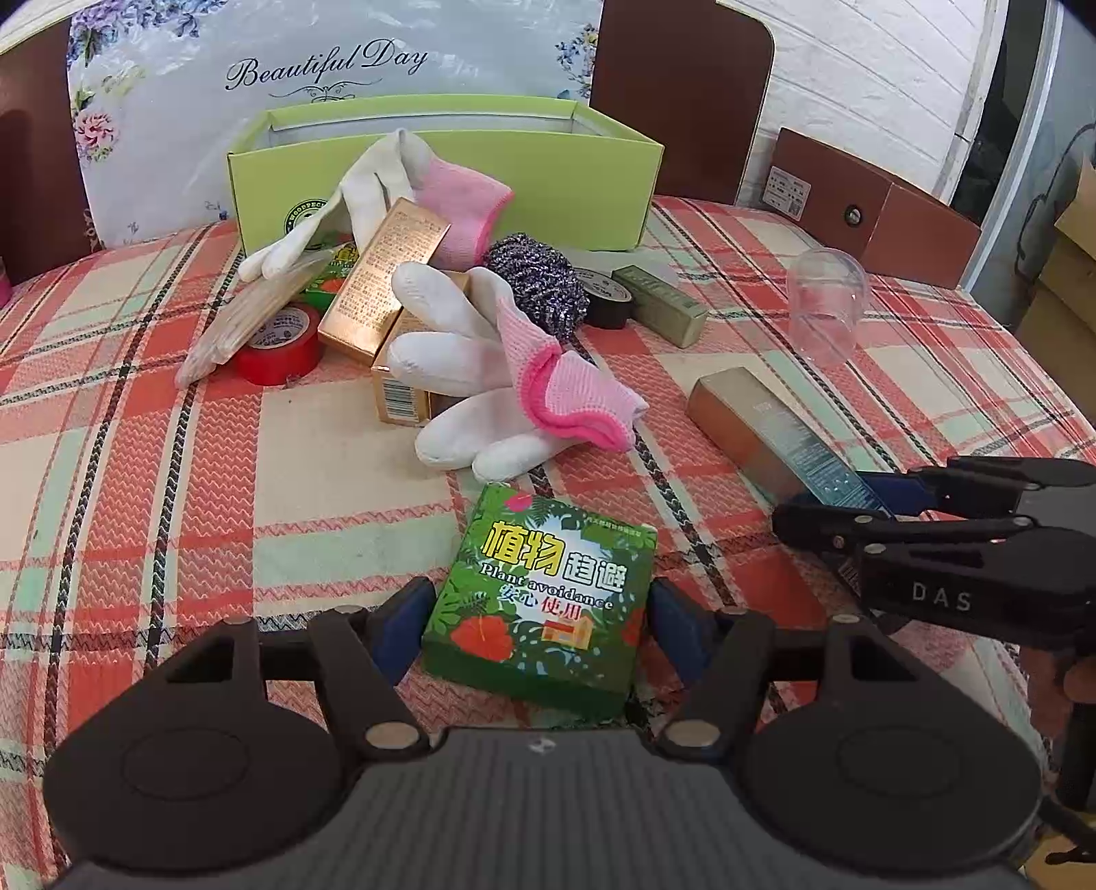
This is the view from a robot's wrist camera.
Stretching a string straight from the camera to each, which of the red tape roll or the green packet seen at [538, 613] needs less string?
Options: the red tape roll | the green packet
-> the green packet
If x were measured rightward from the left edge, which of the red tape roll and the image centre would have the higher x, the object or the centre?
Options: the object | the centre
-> the centre
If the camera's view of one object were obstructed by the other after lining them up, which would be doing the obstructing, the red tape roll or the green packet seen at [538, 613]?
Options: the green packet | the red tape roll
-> the green packet
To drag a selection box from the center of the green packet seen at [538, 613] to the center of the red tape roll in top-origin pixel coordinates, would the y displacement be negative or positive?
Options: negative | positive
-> negative
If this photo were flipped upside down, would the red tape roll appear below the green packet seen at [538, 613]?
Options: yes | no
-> yes
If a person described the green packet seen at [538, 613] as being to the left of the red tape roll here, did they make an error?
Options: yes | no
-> yes
